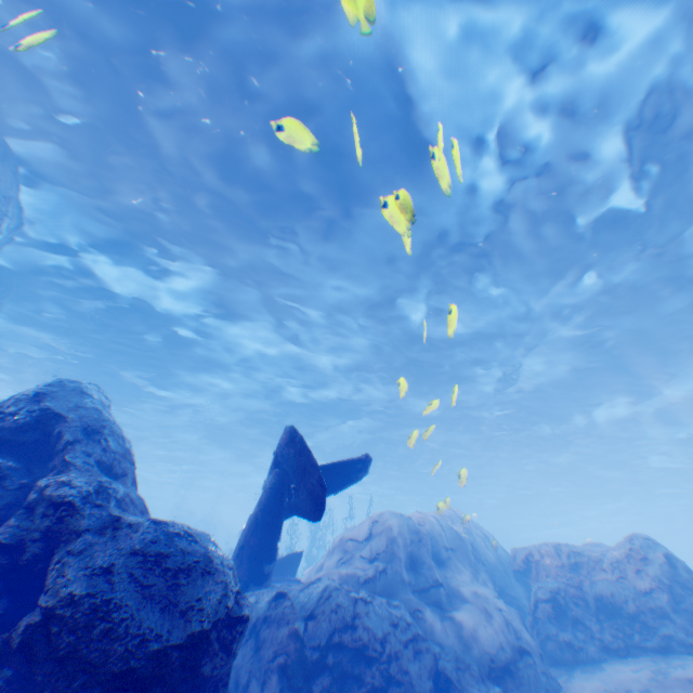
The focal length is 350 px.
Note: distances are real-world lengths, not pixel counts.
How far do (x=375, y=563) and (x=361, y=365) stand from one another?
40.3 feet

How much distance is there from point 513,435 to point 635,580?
1926cm

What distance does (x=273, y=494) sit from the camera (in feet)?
25.0

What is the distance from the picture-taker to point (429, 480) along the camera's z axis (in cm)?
4053

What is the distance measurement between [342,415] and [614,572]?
18.9 m

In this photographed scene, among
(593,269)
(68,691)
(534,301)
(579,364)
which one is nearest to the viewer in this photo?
(68,691)

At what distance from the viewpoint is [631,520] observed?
165 ft

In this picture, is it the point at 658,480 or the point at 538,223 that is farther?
the point at 658,480

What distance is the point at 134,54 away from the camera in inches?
361

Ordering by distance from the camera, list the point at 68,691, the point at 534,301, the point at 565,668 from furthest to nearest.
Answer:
the point at 534,301
the point at 565,668
the point at 68,691

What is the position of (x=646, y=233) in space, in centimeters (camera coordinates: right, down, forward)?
(1076, -405, 1241)

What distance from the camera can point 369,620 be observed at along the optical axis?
23.9 ft

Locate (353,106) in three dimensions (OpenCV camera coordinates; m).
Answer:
(0.20, -6.79, 9.80)

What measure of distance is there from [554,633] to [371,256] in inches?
527

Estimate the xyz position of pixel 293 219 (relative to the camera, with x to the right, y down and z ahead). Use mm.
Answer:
(-1962, -4753, 12945)

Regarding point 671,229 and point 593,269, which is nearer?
point 671,229

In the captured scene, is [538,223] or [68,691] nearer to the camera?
[68,691]

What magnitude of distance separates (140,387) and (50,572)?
80.6 feet

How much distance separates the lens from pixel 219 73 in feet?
30.8

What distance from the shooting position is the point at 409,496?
47.8 m

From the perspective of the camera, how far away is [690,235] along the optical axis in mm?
12359

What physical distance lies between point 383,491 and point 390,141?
44179 mm

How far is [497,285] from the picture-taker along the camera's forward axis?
14938 mm
